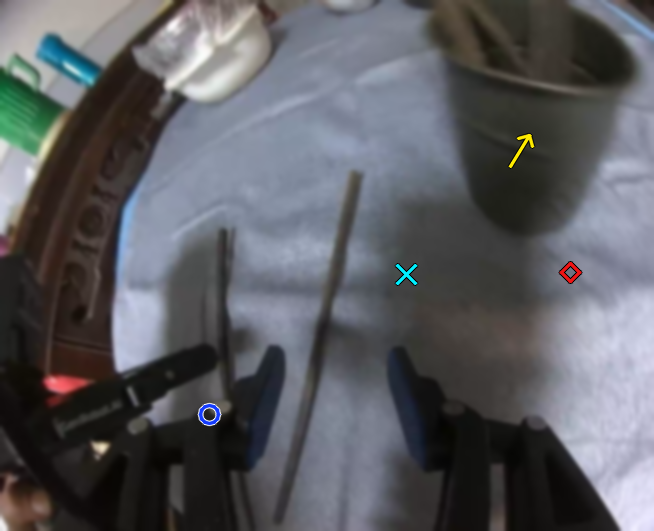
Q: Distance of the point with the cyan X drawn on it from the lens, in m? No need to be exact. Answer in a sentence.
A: The point with the cyan X drawn on it lies at roughly 0.15 m from the camera.
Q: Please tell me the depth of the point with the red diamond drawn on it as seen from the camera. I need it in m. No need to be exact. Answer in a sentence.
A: The point with the red diamond drawn on it sits 0.11 m from the camera.
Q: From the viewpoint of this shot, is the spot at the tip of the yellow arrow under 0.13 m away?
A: yes
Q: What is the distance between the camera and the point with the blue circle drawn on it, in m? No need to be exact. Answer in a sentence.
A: The point with the blue circle drawn on it has a depth from the camera of 0.07 m.
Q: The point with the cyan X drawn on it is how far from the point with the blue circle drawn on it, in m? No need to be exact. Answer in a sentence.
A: In the real scene, the point with the blue circle drawn on it and the point with the cyan X drawn on it are separated by 0.12 m, point to point.
